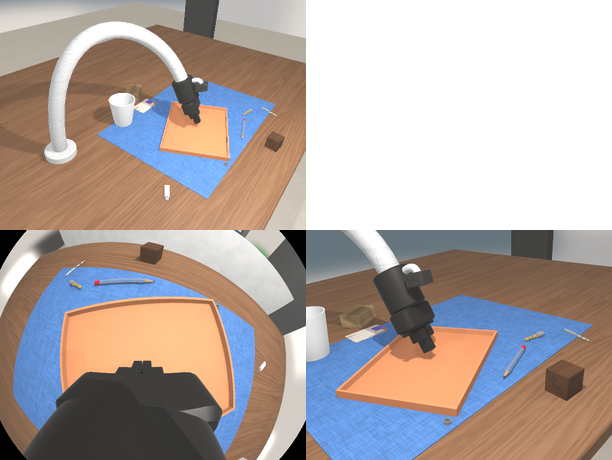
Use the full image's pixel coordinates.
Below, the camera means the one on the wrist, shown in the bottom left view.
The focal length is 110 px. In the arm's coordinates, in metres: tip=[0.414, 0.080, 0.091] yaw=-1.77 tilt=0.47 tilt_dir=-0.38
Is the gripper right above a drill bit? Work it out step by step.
Drill bit: pixel (74, 268)
Spot straight below the gripper: (142, 368)
Error right in the picture ≈ -0.185 m
Error up in the picture ≈ 0.234 m
Picture right, in the arm's axes = (cos(yaw), sin(yaw)) = (cos(-1.77), sin(-1.77)) = (-0.198, -0.980)
Picture up, in the arm's axes = (-sin(yaw), cos(yaw)) = (0.980, -0.198)
Move = error right × picture right + error up × picture up = -0.185 × (-0.198, -0.980) + 0.234 × (0.980, -0.198) = (0.266, 0.135) m
Target = tip + move = (0.414, 0.080) + (0.266, 0.135) = (0.680, 0.215) m
Distance to move = √(0.266² + 0.135²) = 0.298 m
Lined up (within 0.02 m)? 0.298 ≥ 0.02, so no
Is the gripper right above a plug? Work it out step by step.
Plug: pixel (74, 283)
Spot straight below the gripper: (142, 368)
Error right in the picture ≈ -0.147 m
Error up in the picture ≈ 0.159 m
Picture right, in the arm's axes = (cos(yaw), sin(yaw)) = (cos(-1.77), sin(-1.77)) = (-0.198, -0.980)
Picture up, in the arm's axes = (-sin(yaw), cos(yaw)) = (0.980, -0.198)
Move = error right × picture right + error up × picture up = -0.147 × (-0.198, -0.980) + 0.159 × (0.980, -0.198) = (0.185, 0.113) m
Target = tip + move = (0.414, 0.080) + (0.185, 0.113) = (0.599, 0.193) m
Distance to move = √(0.185² + 0.113²) = 0.217 m
Lined up (within 0.02 m)? 0.217 ≥ 0.02, so no
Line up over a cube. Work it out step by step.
Cube: pixel (151, 253)
Spot straight below the gripper: (142, 368)
Error right in the picture ≈ 0.011 m
Error up in the picture ≈ 0.223 m
Picture right, in the arm's axes = (cos(yaw), sin(yaw)) = (cos(-1.77), sin(-1.77)) = (-0.198, -0.980)
Picture up, in the arm's axes = (-sin(yaw), cos(yaw)) = (0.980, -0.198)
Move = error right × picture right + error up × picture up = 0.011 × (-0.198, -0.980) + 0.223 × (0.980, -0.198) = (0.216, -0.055) m
Target = tip + move = (0.414, 0.080) + (0.216, -0.055) = (0.630, 0.025) m
Distance to move = √(0.216² + (-0.055)²) = 0.223 m
Lined up already (within 0.02 m)? 0.223 ≥ 0.02, so no
